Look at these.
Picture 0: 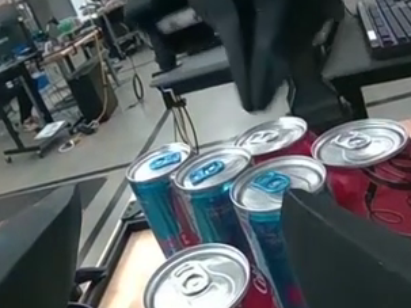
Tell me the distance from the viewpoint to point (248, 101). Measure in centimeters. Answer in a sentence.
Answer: It's 23 centimetres away.
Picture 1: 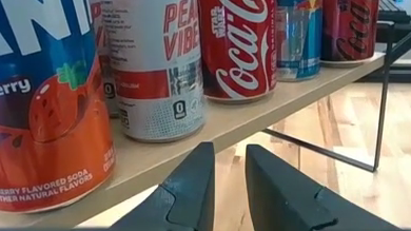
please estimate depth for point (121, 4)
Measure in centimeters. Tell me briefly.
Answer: Looks like 17 centimetres.
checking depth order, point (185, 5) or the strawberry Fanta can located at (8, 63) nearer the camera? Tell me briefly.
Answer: The strawberry Fanta can located at (8, 63), I think.
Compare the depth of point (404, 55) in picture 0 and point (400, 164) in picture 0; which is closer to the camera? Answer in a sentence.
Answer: I'd say point (400, 164) in picture 0.
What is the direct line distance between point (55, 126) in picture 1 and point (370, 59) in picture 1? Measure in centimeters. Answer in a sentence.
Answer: That's roughly 31 centimetres.
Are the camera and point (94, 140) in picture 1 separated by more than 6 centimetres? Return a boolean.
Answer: True
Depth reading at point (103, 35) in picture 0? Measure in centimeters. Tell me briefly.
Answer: Approximately 494 centimetres.
